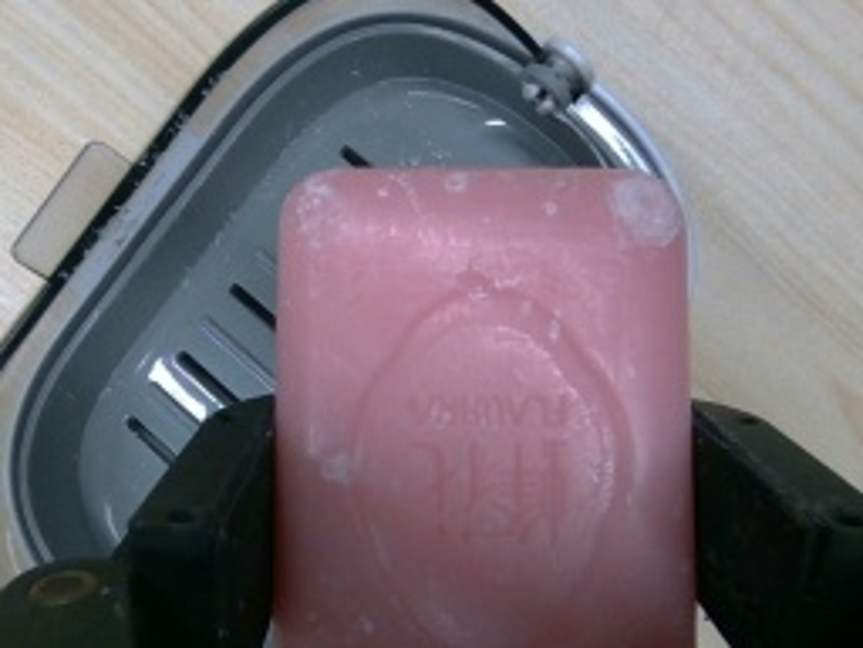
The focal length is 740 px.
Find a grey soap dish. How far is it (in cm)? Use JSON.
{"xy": [352, 82], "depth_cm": 13.2}
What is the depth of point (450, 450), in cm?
8.3
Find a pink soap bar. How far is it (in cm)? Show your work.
Position in the image: (487, 413)
Endpoints: (278, 474), (689, 474)
Apparent span = 689 - 278 = 411 px
Actual span ≈ 4.8 cm
Distance = focal length * actual span / apparent span = 740 * 4.8 / 411 = 8.6 cm
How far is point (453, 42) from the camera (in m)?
0.12
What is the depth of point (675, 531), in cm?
8.5
